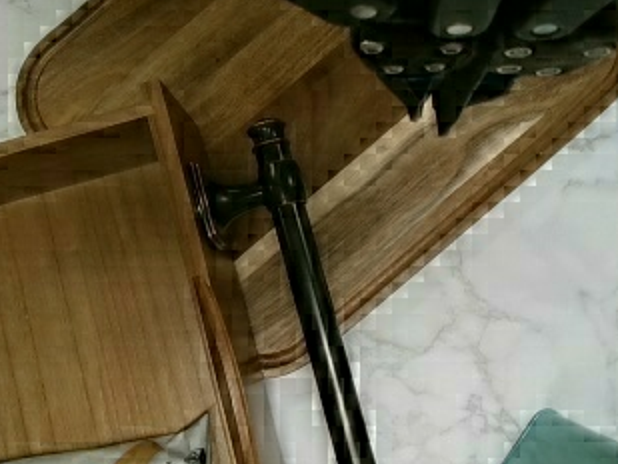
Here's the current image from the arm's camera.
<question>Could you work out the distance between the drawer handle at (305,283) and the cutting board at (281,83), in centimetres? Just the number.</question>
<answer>17.1</answer>
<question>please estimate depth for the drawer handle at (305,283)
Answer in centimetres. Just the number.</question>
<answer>36.4</answer>
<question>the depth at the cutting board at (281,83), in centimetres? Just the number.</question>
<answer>45.9</answer>
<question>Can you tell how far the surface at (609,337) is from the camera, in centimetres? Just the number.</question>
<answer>43.0</answer>
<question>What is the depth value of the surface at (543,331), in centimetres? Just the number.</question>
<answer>43.4</answer>
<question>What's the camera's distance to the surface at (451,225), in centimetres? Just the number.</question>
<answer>44.0</answer>
